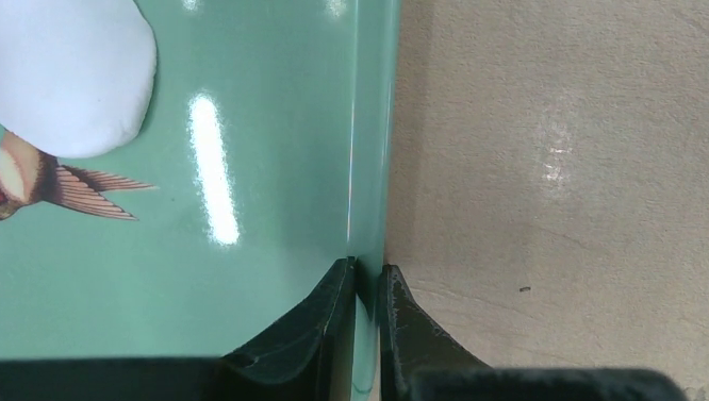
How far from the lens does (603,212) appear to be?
13.9 centimetres

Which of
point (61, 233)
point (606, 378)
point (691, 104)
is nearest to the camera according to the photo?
point (606, 378)

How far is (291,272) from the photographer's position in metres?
0.153

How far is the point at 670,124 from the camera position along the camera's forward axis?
4.98 inches

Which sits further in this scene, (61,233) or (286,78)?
(61,233)

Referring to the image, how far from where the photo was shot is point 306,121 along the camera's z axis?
0.133 meters

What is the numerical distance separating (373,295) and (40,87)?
0.374 feet

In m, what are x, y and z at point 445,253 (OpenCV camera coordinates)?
(0.030, 0.018, 0.150)

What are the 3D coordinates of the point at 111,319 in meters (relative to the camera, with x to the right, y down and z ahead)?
(-0.085, 0.042, 0.167)

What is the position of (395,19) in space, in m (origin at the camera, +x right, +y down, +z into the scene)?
(0.011, -0.049, 0.122)

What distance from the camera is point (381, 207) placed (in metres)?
0.142

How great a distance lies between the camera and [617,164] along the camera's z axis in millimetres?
133

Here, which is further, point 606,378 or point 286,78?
point 286,78

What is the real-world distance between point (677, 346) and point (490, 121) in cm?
11.2

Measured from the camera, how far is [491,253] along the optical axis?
14.8cm

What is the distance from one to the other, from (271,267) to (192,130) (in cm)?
5.0

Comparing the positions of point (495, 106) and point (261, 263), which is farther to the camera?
point (261, 263)

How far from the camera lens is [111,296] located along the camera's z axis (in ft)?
0.534

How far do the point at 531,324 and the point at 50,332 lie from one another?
17.2 cm

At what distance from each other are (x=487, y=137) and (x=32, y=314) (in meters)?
0.166

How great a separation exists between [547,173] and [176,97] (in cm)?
11.2

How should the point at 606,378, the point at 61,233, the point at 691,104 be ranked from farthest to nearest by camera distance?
the point at 61,233 → the point at 691,104 → the point at 606,378

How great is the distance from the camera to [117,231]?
0.501ft
